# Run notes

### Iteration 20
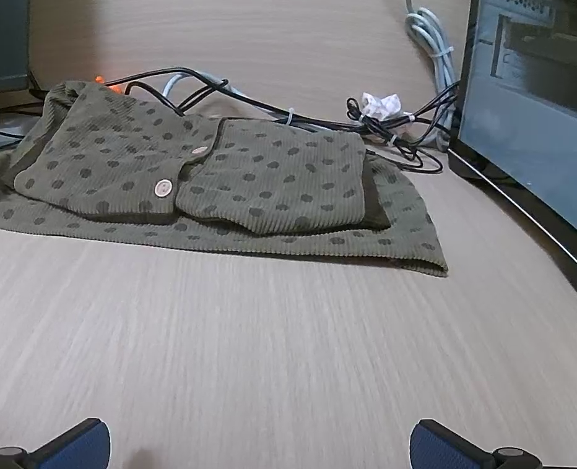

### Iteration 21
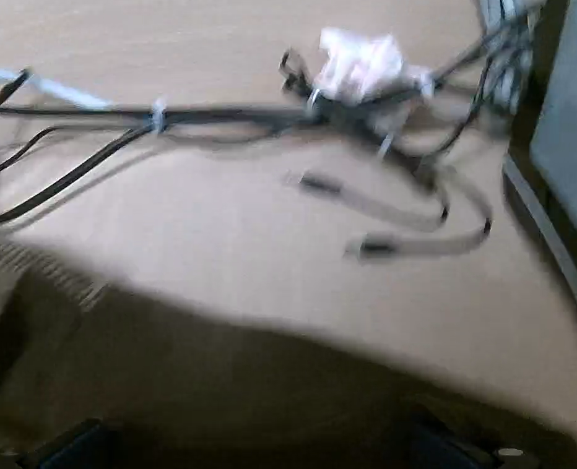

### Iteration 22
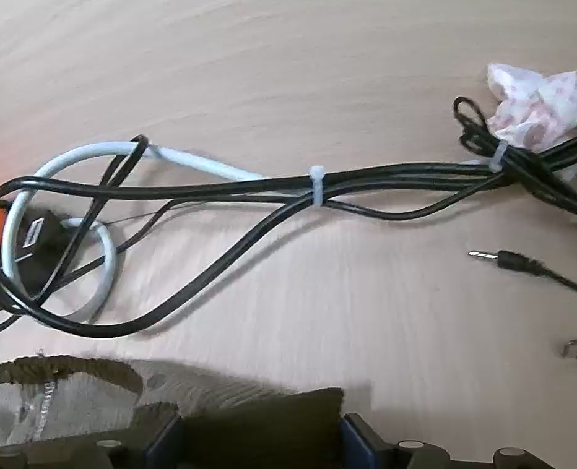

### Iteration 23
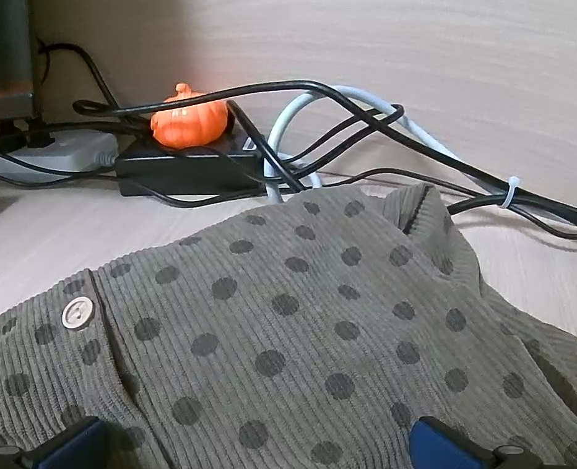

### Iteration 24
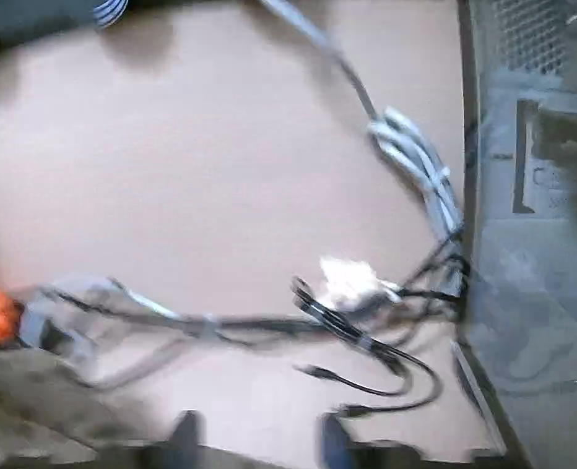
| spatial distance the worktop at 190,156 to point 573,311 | 31 cm |
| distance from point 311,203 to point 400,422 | 19 cm |
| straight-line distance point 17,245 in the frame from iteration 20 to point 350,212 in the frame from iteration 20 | 24 cm |
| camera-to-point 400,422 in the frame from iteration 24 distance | 29 cm |
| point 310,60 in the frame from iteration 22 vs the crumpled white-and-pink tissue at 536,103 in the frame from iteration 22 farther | point 310,60 in the frame from iteration 22 |
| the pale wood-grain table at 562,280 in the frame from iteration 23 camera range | 25 cm |
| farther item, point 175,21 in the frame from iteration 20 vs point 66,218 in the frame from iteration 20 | point 175,21 in the frame from iteration 20 |
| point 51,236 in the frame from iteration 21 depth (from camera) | 24 cm |
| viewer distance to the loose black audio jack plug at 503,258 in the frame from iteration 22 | 19 cm |
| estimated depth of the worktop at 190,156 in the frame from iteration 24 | 38 cm |
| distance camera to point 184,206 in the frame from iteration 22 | 29 cm |
